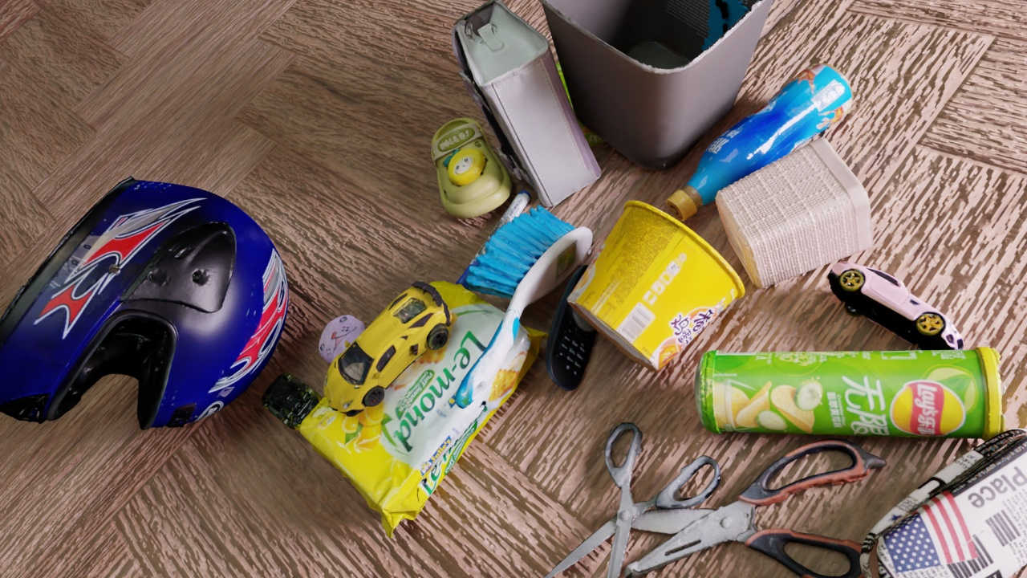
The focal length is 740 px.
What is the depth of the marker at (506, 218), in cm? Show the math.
Opposite edges: (527, 190), (463, 284)
Real size across the line of sight: about 13.5 cm
Size in pixels = sqrt((527 - 463)^2 + (284 - 190)^2) = 114 px
Distance from the camera = focal length * real size / size in pixels = 740 * 13.5 / 114 = 87.6 cm
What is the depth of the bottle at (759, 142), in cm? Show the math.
Opposite edges: (670, 208), (845, 77)
Real size across the line of sight: about 22.9 cm
Size in pixels = sqrt((845 - 670)^2 + (208 - 77)^2) = 219 px
Distance from the camera = focal length * real size / size in pixels = 740 * 22.9 / 219 = 77.4 cm
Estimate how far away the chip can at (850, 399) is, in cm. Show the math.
Opposite edges: (695, 393), (1003, 393)
Real size across the line of sight: about 24.8 cm
Size in pixels = 1003 - 695 = 308 px
Distance from the camera = focal length * real size / size in pixels = 740 * 24.8 / 308 = 59.6 cm
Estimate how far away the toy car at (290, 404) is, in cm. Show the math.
Opposite edges: (270, 383), (308, 414)
Real size across the line of sight: about 5.5 cm
Size in pixels = sqrt((308 - 270)^2 + (414 - 383)^2) = 49 px
Distance from the camera = focal length * real size / size in pixels = 740 * 5.5 / 49 = 83.1 cm
